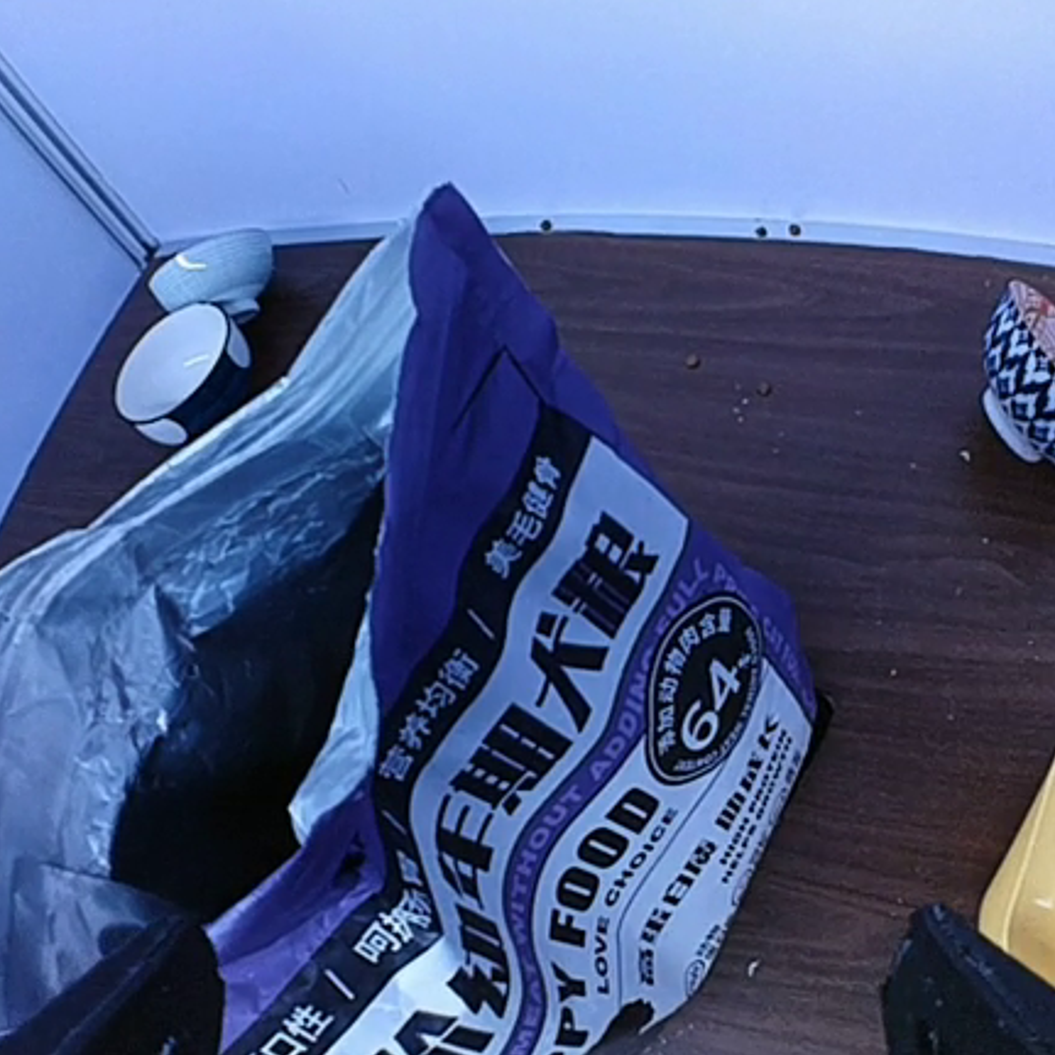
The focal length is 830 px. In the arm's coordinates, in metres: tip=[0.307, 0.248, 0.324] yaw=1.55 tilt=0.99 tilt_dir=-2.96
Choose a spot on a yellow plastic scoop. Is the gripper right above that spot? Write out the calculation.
Yellow plastic scoop: pixel (1051, 892)
Spot straight below the gripper: (743, 966)
Error right in the picture ≈ 0.141 m
Error up in the picture ≈ 0.011 m
Picture right, in the arm's axes = (cos(yaw), sin(yaw)) = (cos(1.55), sin(1.55)) = (0.021, 1.000)
Picture up, in the arm's axes = (-sin(yaw), cos(yaw)) = (-1.000, 0.021)
Move = error right × picture right + error up × picture up = 0.141 × (0.021, 1.000) + 0.011 × (-1.000, 0.021) = (-0.008, 0.141) m
Target = tip + move = (0.307, 0.248) + (-0.008, 0.141) = (0.299, 0.389) m
Length of the move = √((-0.008)² + 0.141²) = 0.141 m
Lined up (within 0.02 m)? 0.141 ≥ 0.02, so no
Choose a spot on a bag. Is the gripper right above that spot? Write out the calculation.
Bag: pixel (473, 752)
Spot straight below the gripper: (743, 966)
Error right in the picture ≈ -0.041 m
Error up in the picture ≈ 0.052 m
Picture right, in the arm's axes = (cos(yaw), sin(yaw)) = (cos(1.55), sin(1.55)) = (0.021, 1.000)
Picture up, in the arm's axes = (-sin(yaw), cos(yaw)) = (-1.000, 0.021)
Move = error right × picture right + error up × picture up = -0.041 × (0.021, 1.000) + 0.052 × (-1.000, 0.021) = (-0.053, -0.040) m
Target = tip + move = (0.307, 0.248) + (-0.053, -0.040) = (0.254, 0.208) m
Length of the move = √((-0.053)² + (-0.040)²) = 0.066 m
Lined up (within 0.02 m)? 0.066 ≥ 0.02, so no
